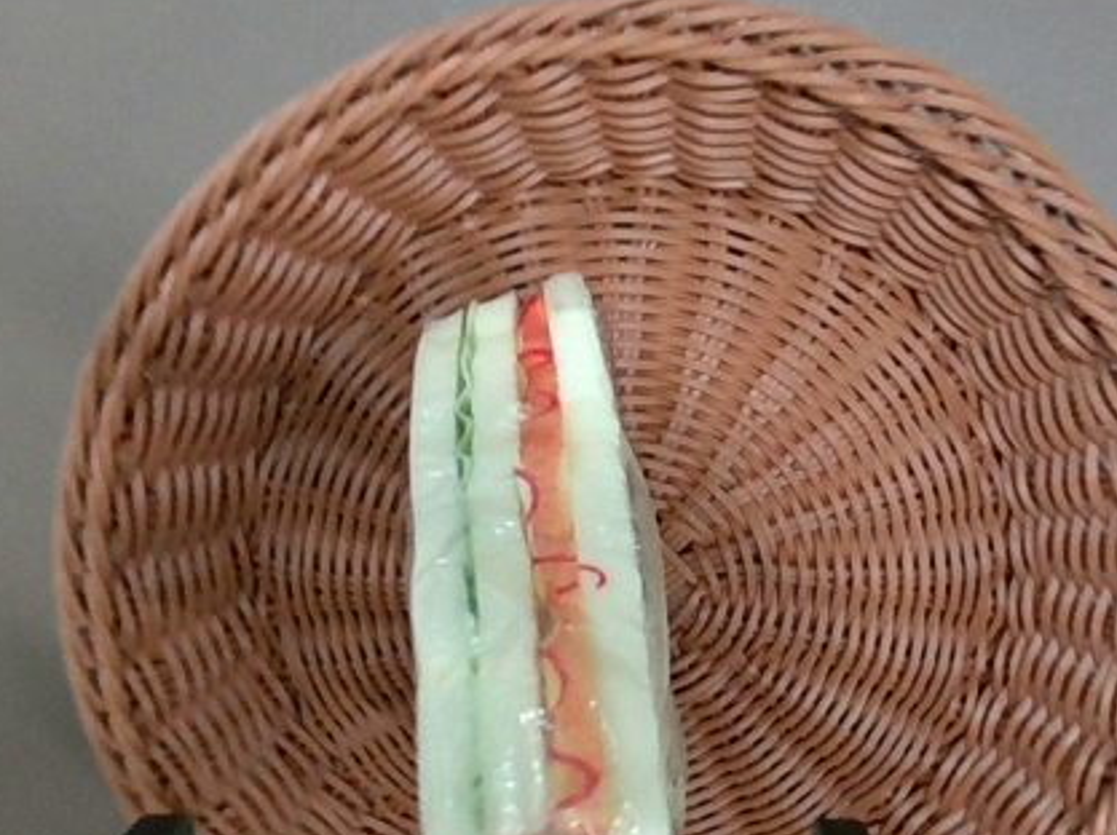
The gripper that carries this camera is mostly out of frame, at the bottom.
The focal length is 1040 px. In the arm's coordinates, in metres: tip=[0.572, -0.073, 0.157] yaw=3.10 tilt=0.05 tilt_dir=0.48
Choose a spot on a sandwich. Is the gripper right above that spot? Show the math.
Sandwich: pixel (534, 622)
Spot straight below the gripper: (532, 735)
Offset right in the image ≈ -0.001 m
Offset up in the image ≈ 0.017 m
Image right, in the arm's axes = (cos(yaw), sin(yaw)) = (cos(3.10), sin(3.10)) = (-0.999, 0.042)
Image up, in the arm's axes = (-sin(yaw), cos(yaw)) = (-0.042, -0.999)
Move = offset right × image right + offset up × image up = -0.001 × (-0.999, 0.042) + 0.017 × (-0.042, -0.999) = (0.000, -0.017) m
Goal = tip + move = (0.572, -0.073) + (0.000, -0.017) = (0.572, -0.090) m
Length of the move = √(0.000² + (-0.017)²) = 0.017 m
Lined up (within 0.02 m)? 0.017 < 0.02, so yes
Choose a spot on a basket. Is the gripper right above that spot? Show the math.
Basket: pixel (957, 517)
Spot straight below the gripper: (532, 735)
Offset right in the image ≈ 0.111 m
Offset up in the image ≈ 0.021 m
Image right, in the arm's axes = (cos(yaw), sin(yaw)) = (cos(3.10), sin(3.10)) = (-0.999, 0.042)
Image up, in the arm's axes = (-sin(yaw), cos(yaw)) = (-0.042, -0.999)
Move = offset right × image right + offset up × image up = 0.111 × (-0.999, 0.042) + 0.021 × (-0.042, -0.999) = (-0.112, -0.016) m
Goal = tip + move = (0.572, -0.073) + (-0.112, -0.016) = (0.460, -0.089) m
Length of the move = √((-0.112)² + (-0.016)²) = 0.113 m
Lined up (within 0.02 m)? 0.113 ≥ 0.02, so no
